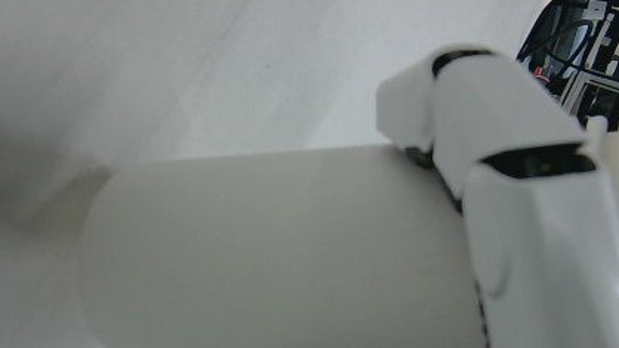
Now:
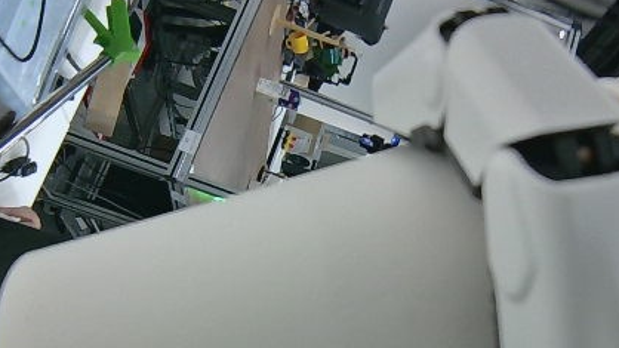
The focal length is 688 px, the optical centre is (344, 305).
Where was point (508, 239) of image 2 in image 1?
moved
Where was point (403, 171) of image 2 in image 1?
moved
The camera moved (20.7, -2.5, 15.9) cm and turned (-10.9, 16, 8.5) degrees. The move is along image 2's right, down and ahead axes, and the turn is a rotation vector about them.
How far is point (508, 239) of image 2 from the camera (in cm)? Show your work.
Same point in image 1: it moved, so can't triangulate
Estimated depth ~ 7.9 cm
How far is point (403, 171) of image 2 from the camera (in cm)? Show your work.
Same point in image 1: it moved, so can't triangulate
Estimated depth ~ 10.7 cm
